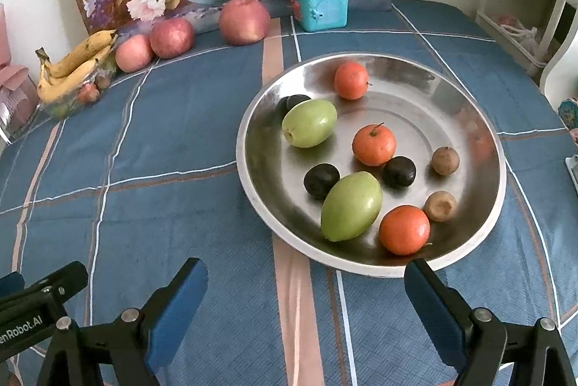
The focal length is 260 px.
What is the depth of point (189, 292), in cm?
8.6
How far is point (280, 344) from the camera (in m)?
0.15
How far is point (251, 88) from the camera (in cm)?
27.3
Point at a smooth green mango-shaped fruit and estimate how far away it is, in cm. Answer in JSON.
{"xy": [351, 206], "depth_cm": 16.8}
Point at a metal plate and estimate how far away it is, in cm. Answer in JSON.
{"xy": [428, 112], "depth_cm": 24.0}
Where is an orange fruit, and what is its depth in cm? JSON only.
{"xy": [405, 226], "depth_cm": 15.7}
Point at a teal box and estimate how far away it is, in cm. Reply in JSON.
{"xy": [318, 1], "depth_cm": 29.5}
